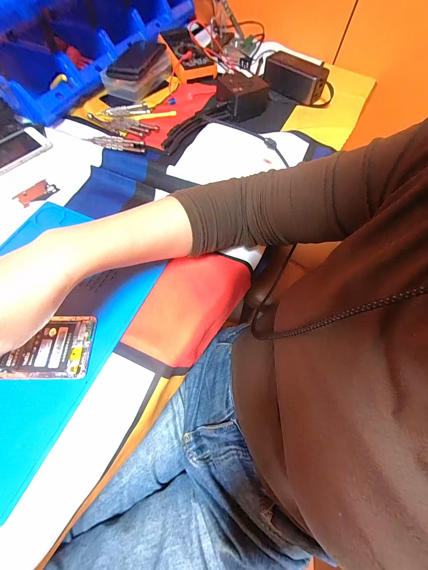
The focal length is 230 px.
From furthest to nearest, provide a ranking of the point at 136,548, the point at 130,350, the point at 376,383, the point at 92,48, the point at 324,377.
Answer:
1. the point at 92,48
2. the point at 136,548
3. the point at 130,350
4. the point at 324,377
5. the point at 376,383

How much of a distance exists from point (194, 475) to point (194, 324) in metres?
0.233

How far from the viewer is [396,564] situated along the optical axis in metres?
0.119

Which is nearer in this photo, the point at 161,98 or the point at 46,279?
the point at 46,279

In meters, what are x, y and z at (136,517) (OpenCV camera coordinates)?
(-0.115, 0.344, 0.343)

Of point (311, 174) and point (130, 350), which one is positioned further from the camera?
point (130, 350)

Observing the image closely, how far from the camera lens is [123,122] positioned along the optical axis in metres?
0.453

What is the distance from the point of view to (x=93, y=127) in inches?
17.42

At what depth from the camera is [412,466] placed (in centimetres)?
12.8

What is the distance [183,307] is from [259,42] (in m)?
0.756

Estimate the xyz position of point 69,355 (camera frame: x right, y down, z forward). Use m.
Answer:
(-0.165, 0.080, 0.265)

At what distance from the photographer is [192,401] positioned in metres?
0.379

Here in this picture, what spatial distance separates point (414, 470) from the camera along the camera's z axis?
0.127 meters

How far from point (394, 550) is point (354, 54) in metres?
1.002

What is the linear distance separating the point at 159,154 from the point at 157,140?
0.158ft

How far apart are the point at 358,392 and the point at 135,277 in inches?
10.45

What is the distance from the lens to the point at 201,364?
415 millimetres

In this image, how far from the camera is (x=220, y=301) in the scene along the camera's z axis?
0.309 m

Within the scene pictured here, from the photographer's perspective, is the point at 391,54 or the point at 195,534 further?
the point at 391,54

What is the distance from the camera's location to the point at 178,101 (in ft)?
1.618

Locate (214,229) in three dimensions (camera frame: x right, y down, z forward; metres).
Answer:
(0.000, -0.064, 0.268)

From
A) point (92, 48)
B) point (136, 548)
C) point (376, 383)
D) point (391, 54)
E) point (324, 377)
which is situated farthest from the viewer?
point (391, 54)

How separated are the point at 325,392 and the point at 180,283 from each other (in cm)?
20.4
